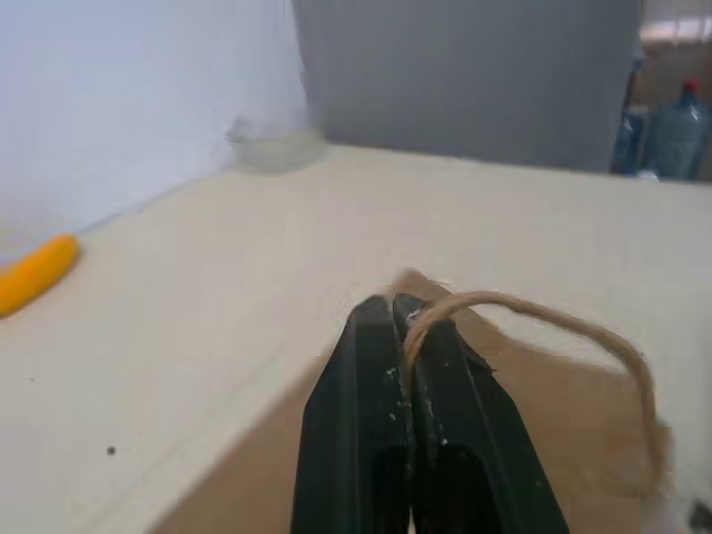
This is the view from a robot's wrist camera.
Prompt: Estimate depth: the surface at (193, 486). Report lengths in inches. Roughly is fine.
Response: Approximately 10 in

Prompt: I want to know how far the surface at (302, 38) is from the camera. Report lengths in inches. Roughly is fine.
Response: Approximately 34 in

Prompt: How far is the surface at (187, 431) from me, looking through this camera, in inches? Roughly is fine.
Response: Approximately 12 in

Prompt: how far apart the surface at (53, 293) and the surface at (408, 419)
Report lengths in inches. Roughly is fine.
Response: Approximately 22 in

Prompt: Guess how far the surface at (408, 419) is from the lens. Report lengths in inches. Roughly is fine.
Response: Approximately 2 in

